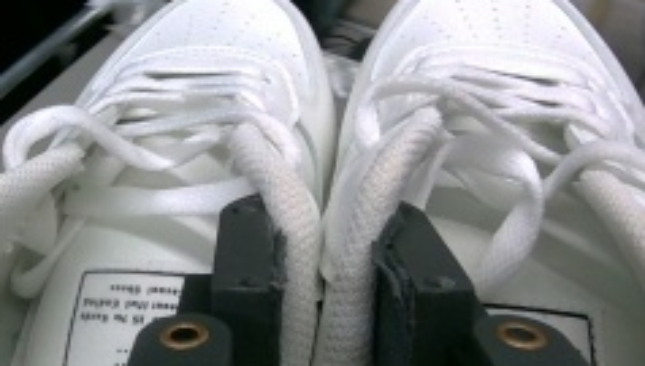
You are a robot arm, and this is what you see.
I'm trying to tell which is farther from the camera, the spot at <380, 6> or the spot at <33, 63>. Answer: That would be the spot at <380, 6>.
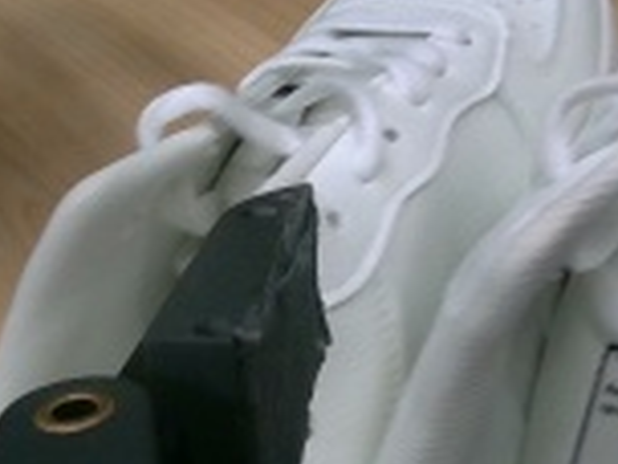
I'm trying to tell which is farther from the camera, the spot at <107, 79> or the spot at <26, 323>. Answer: That would be the spot at <107, 79>.
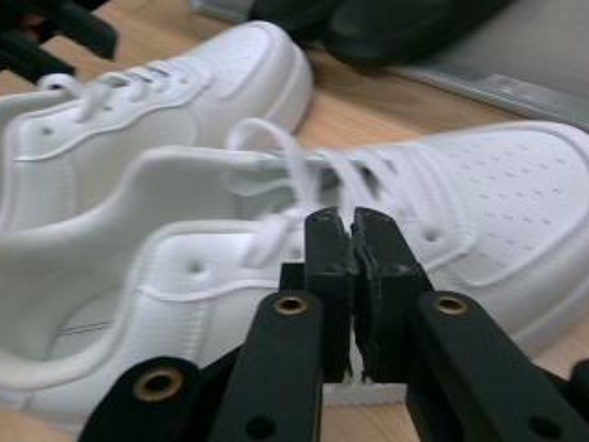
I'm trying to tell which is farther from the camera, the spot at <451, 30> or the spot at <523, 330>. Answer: That would be the spot at <451, 30>.
